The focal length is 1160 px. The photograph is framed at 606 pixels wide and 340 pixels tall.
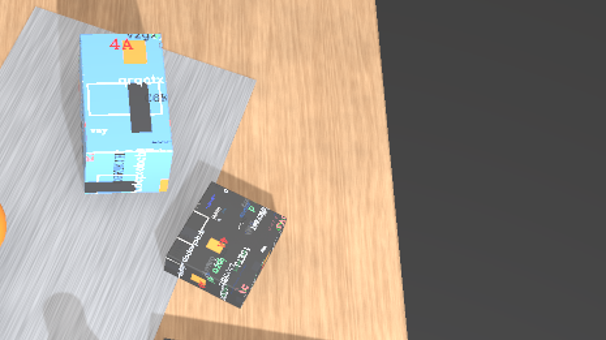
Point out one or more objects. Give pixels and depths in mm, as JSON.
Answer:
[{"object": "box", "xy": [124, 113], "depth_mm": 973}]

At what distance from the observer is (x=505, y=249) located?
188.7cm

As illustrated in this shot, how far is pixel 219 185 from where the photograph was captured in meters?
0.99

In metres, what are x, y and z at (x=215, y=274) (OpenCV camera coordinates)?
(-0.071, 0.085, 0.948)

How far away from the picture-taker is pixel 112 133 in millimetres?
960

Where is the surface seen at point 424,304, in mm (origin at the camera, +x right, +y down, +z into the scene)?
(185, 206, 1805)

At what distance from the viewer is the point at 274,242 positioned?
98.4 cm

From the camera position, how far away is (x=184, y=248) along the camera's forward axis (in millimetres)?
955

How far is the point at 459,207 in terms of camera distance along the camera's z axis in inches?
75.40

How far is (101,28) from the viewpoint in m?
1.10

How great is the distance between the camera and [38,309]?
932 millimetres
